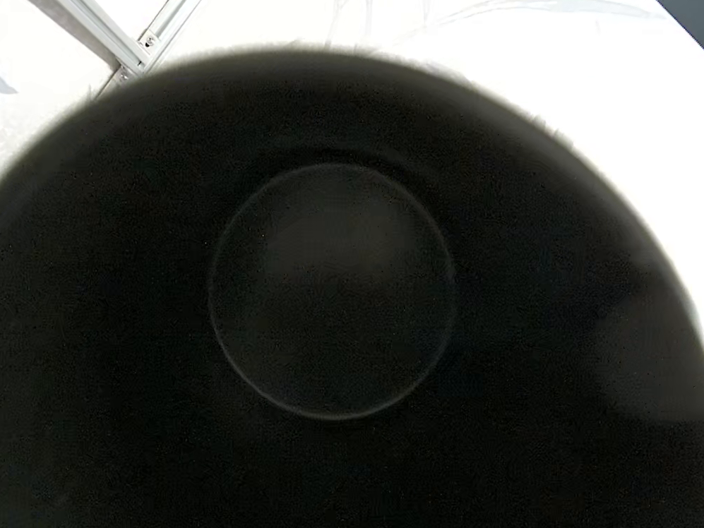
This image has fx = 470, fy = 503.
**Question:** For this image, determine the depth of the surface at (536, 74). Round it.
**Answer:** 31 inches.

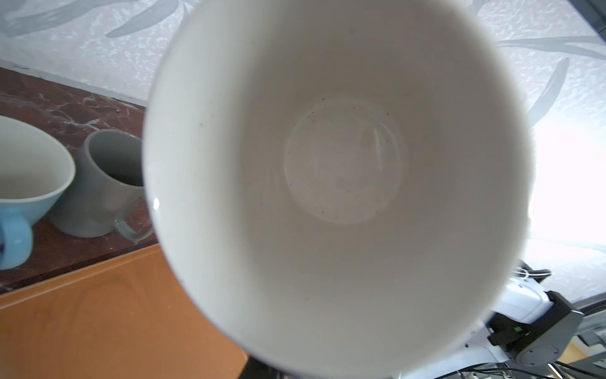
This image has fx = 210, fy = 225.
**Question:** For this image, determine the depth of the surface at (106, 156). Round it.
**Answer:** 10 inches.

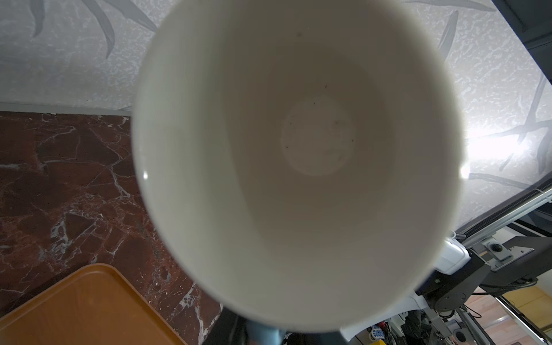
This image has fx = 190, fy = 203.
**Question:** For this image, determine the depth of the surface at (76, 147). Round it.
**Answer:** 16 inches.

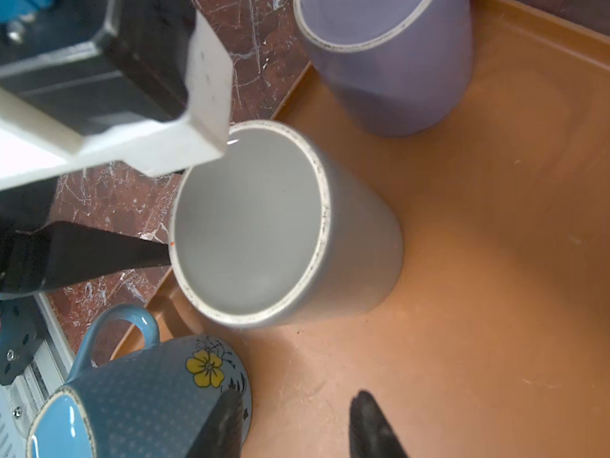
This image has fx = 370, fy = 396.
**Question:** For this image, determine the depth of the surface at (466, 417). Round it.
**Answer:** 8 inches.

